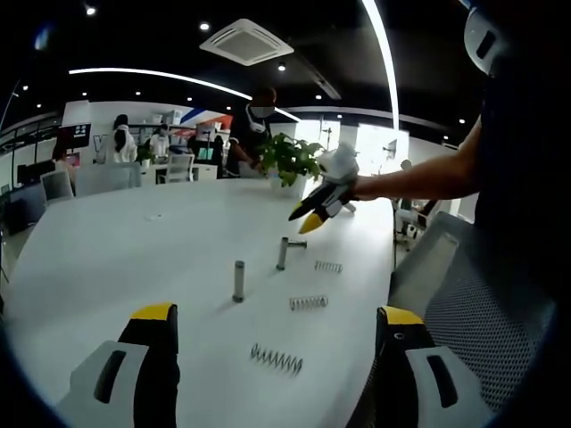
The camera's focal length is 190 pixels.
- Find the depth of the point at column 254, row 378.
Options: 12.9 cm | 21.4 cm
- 12.9 cm
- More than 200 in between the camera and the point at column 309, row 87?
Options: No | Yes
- No
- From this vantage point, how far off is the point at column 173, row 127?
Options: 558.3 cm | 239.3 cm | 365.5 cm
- 365.5 cm
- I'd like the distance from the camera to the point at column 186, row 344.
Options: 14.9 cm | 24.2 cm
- 14.9 cm
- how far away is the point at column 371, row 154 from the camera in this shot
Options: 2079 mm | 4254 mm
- 4254 mm
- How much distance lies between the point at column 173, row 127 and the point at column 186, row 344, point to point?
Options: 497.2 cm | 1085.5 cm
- 497.2 cm
